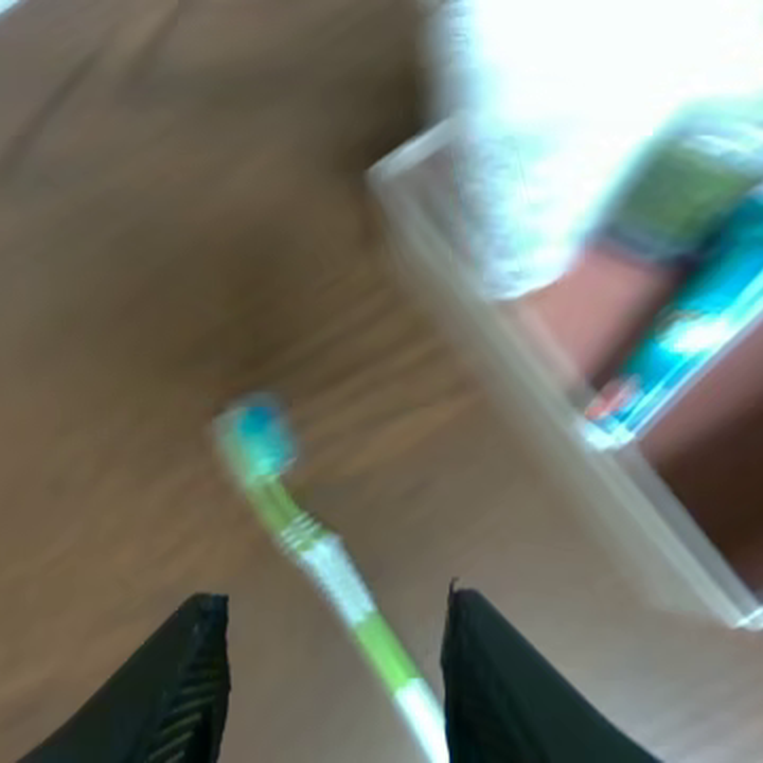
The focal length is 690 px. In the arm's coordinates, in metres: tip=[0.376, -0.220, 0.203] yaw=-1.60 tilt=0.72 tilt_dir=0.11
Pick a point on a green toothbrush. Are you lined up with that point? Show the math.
Green toothbrush: at (251, 431)
Where the gripper would land if lowered vertically: (373, 582)
Error right in the picture ≈ -0.054 m
Error up in the picture ≈ 0.065 m
Picture right, in the arm's axes = (cos(yaw), sin(yaw)) = (cos(-1.60), sin(-1.60)) = (-0.029, -1.000)
Picture up, in the arm's axes = (-sin(yaw), cos(yaw)) = (1.000, -0.029)
Move = error right × picture right + error up × picture up = -0.054 × (-0.029, -1.000) + 0.065 × (1.000, -0.029) = (0.067, 0.052) m
Goal = tip + move = (0.376, -0.220) + (0.067, 0.052) = (0.443, -0.168) m
Distance to move = √(0.067² + 0.052²) = 0.085 m
Lined up (within 0.02 m)? 0.085 ≥ 0.02, so no
